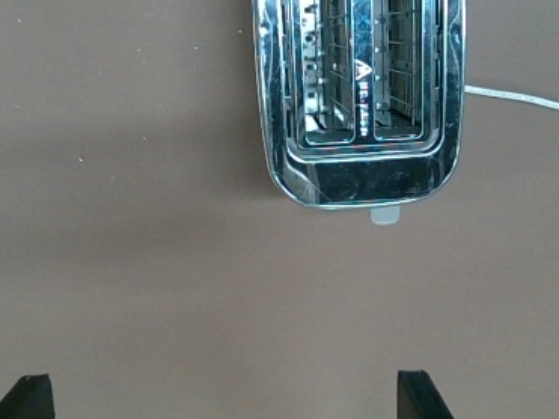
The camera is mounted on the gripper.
What's the depth to pixel (335, 122)?
[A] 911mm
[B] 467mm
-> B
farther from camera: pixel (107, 341) or pixel (45, 18)?
[A] pixel (107, 341)
[B] pixel (45, 18)
-> A
What is the distance between the camera and pixel (538, 103)?
[A] 624mm
[B] 205mm
[C] 118mm
[D] 358mm
-> A
Give me the depth of pixel (91, 104).
[A] 603mm
[B] 329mm
[C] 180mm
[D] 98mm
-> A
how far away is pixel (377, 302) from the camera in this shot
[A] 410mm
[B] 685mm
-> B
